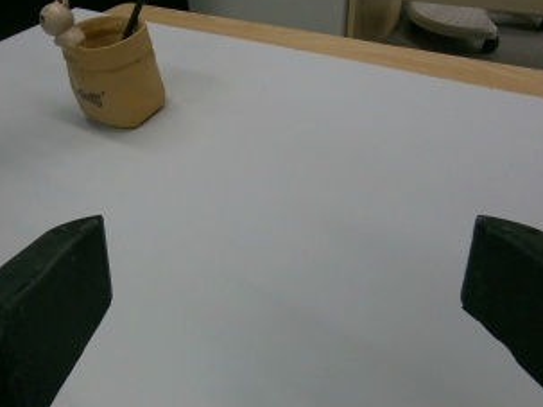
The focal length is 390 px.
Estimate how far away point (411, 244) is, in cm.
23.7
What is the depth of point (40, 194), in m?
0.303
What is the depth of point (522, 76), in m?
0.394
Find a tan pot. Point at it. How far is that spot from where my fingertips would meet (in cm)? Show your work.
Where the fingertips would meet: pixel (280, 228), depth ≈ 11.2 cm
Tan pot: pixel (115, 76), depth ≈ 32.1 cm
Forward = object depth − fingertip depth = 32.1 − 11.2 = 20.9 cm
Right of the fingertips ≈ -12.0 cm
Down from the fingertips ≈ -11.4 cm
Total distance = √(forward² + right² + down²) = √(20.9² + (-12.0)² + (-11.4)²) = 26.7 cm
